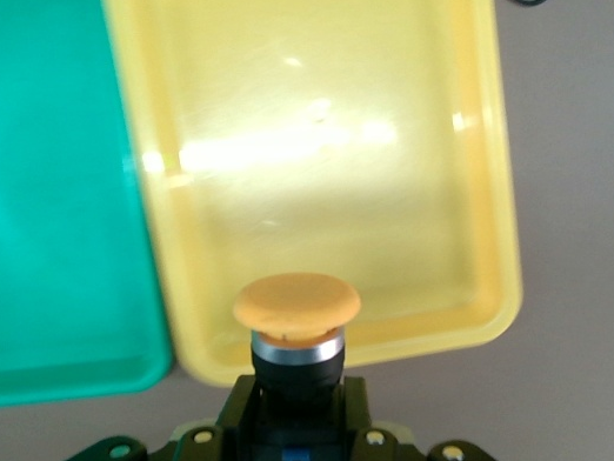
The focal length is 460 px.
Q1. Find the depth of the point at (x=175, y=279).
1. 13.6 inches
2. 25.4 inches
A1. 1

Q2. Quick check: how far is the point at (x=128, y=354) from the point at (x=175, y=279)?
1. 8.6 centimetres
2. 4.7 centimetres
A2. 1

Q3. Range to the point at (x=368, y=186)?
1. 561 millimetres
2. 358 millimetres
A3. 2

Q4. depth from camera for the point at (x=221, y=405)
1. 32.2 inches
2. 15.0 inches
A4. 2

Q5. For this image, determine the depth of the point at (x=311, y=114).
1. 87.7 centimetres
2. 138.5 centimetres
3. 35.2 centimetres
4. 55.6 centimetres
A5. 3

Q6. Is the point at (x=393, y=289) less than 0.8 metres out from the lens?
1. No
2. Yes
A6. 2

